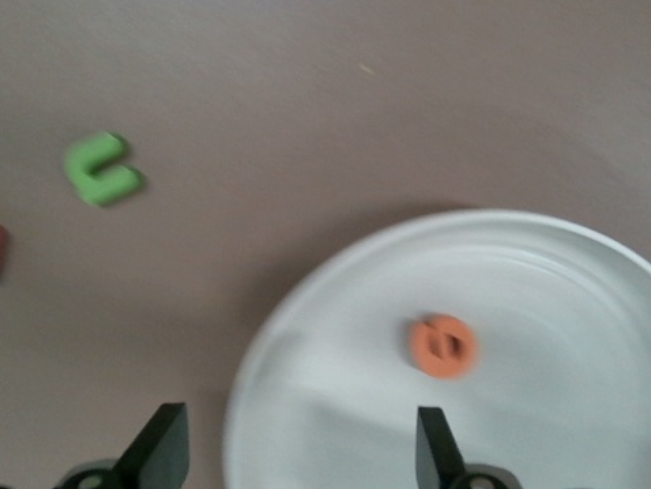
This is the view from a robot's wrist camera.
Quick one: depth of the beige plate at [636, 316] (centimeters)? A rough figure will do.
20 centimetres
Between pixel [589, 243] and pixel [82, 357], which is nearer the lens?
pixel [589, 243]
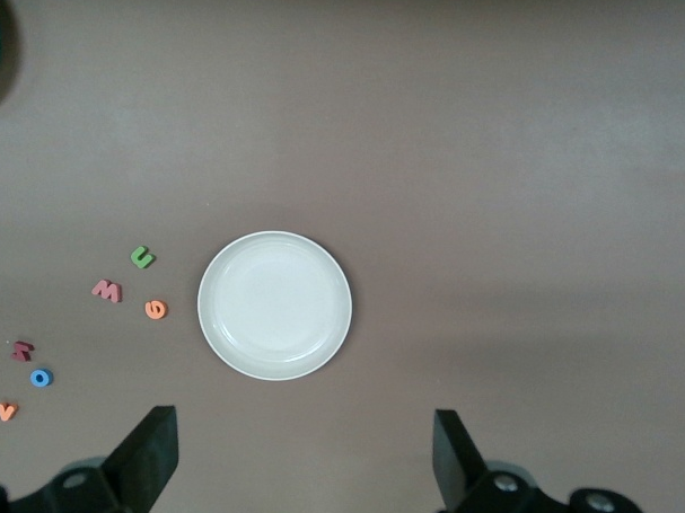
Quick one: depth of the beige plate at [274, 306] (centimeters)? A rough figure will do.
58 centimetres
